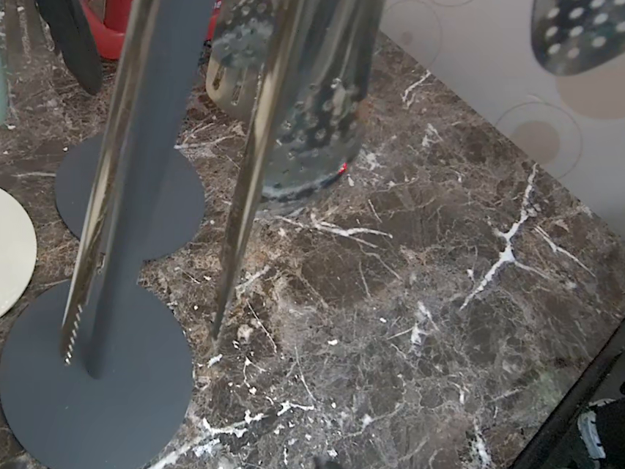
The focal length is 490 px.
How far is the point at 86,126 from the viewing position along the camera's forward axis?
0.447 m

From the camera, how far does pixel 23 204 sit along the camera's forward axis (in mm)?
375

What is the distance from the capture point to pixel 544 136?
75.5 centimetres

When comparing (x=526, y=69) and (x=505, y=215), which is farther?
(x=526, y=69)

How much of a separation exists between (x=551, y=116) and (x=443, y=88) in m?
0.133

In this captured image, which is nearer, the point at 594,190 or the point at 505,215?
the point at 505,215

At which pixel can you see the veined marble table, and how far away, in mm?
[384,267], 506 mm

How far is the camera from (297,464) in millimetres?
372

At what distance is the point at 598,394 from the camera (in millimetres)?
521

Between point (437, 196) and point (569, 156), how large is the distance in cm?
24.8

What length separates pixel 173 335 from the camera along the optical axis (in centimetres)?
37.4

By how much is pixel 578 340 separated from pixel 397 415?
0.222 meters

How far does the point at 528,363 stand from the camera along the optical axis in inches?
20.36

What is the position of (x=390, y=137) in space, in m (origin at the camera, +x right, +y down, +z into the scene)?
(0.081, -0.107, 0.620)

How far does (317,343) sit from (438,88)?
1.381 ft

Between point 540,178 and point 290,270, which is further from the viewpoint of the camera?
point 540,178

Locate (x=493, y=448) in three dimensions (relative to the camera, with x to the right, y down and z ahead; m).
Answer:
(0.131, 0.156, 0.453)

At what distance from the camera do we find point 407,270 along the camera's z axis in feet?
1.693
